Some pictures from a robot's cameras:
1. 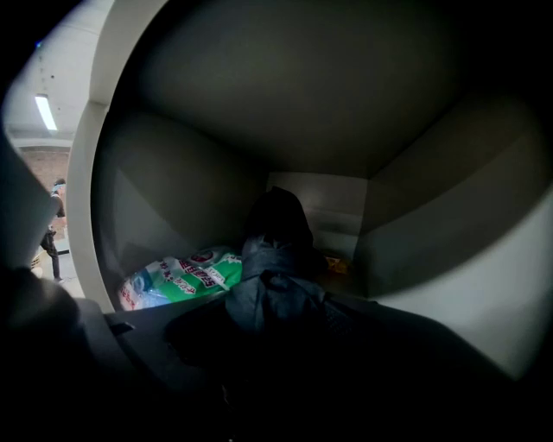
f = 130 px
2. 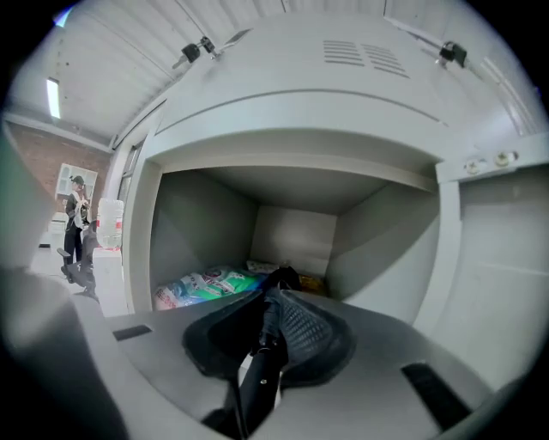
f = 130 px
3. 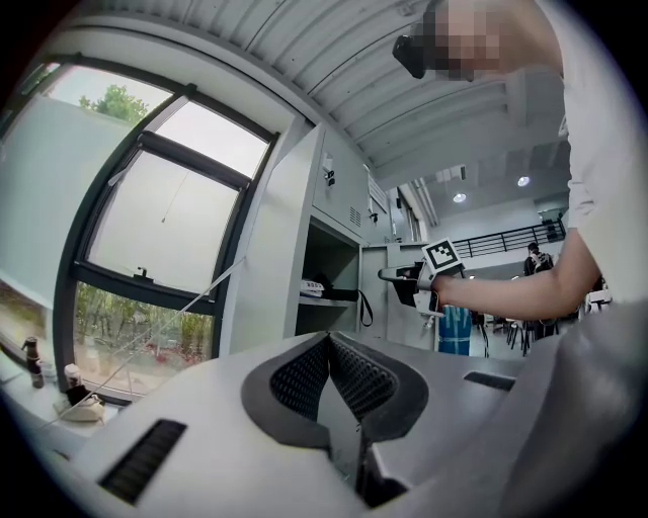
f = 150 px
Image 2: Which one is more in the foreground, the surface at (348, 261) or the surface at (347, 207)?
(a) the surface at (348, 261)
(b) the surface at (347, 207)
a

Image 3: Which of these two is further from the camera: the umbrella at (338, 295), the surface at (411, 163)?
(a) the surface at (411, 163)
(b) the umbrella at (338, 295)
a

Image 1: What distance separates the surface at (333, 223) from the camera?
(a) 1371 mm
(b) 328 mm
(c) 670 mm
b

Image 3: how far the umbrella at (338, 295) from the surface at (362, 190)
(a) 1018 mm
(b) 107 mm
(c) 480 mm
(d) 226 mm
c

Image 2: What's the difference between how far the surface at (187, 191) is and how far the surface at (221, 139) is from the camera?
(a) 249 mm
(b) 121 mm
b

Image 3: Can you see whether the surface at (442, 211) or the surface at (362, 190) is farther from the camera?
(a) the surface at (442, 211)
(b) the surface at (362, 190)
a

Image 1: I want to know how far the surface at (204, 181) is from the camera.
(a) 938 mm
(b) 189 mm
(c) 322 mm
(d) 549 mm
b

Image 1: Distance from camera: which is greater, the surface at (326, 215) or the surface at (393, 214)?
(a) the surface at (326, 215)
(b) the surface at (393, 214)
a

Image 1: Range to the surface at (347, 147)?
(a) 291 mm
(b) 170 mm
b

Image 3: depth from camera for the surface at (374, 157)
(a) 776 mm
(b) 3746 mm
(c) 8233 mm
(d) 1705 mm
d

